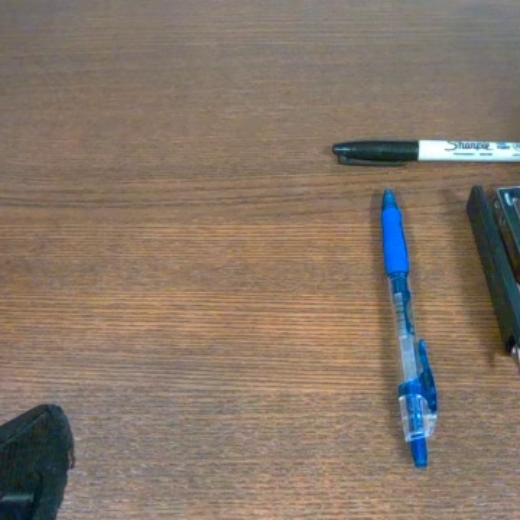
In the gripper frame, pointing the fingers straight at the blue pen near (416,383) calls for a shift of 4.9 cm to the right and 6.3 cm down.
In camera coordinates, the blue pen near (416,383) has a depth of 20.0 cm.
